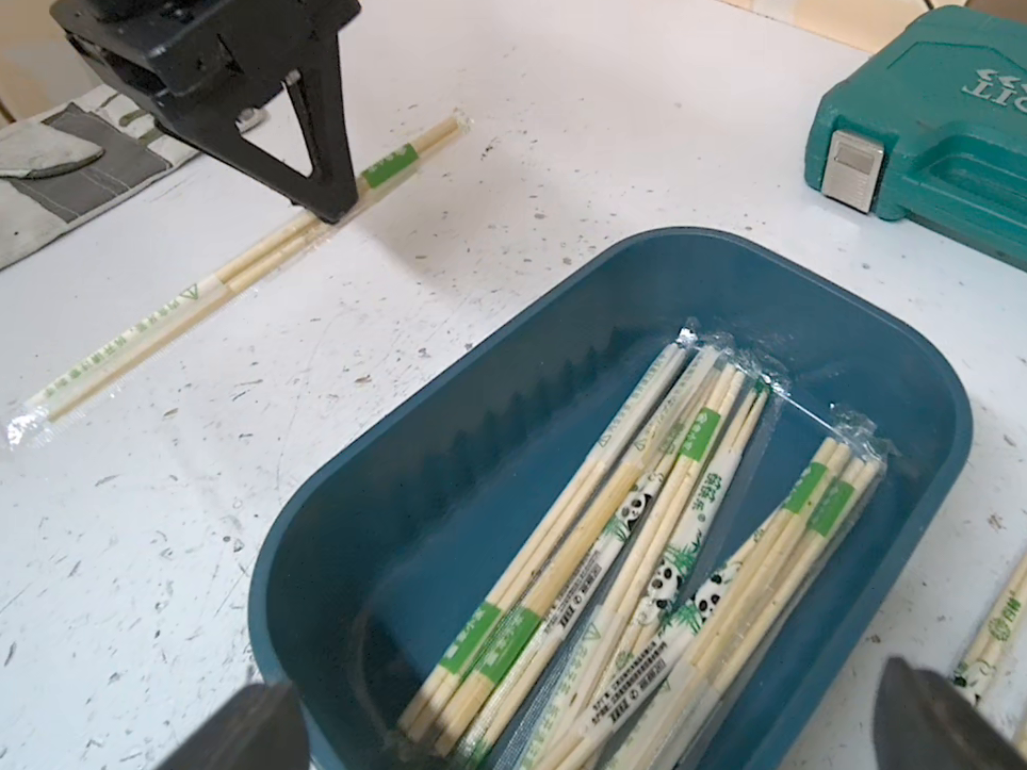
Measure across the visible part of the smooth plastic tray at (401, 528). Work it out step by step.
True size: about 17.1 cm
Edge pixels: (372, 429), (807, 719)
Apparent size = sqrt((807 - 372)^2 + (719 - 429)^2) = 523 px
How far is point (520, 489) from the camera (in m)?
0.32
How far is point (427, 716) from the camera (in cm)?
25.5
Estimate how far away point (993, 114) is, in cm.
42.4
